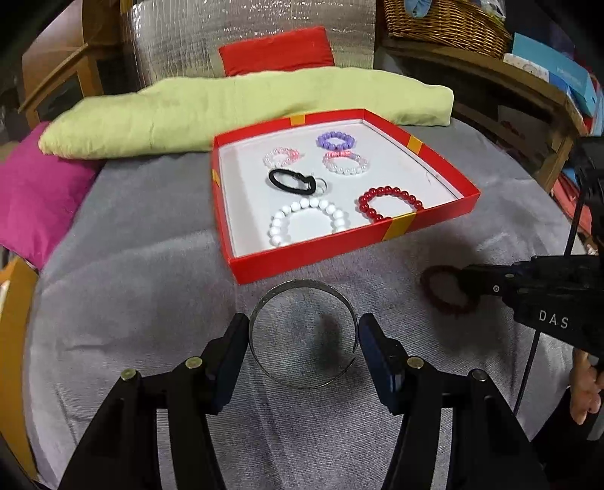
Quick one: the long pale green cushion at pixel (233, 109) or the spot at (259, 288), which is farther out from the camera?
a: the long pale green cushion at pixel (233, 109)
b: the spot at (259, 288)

a

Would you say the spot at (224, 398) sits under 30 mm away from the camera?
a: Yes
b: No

b

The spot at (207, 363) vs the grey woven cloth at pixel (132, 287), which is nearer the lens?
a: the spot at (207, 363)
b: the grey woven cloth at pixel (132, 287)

a

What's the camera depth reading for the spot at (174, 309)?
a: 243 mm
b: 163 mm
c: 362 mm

b

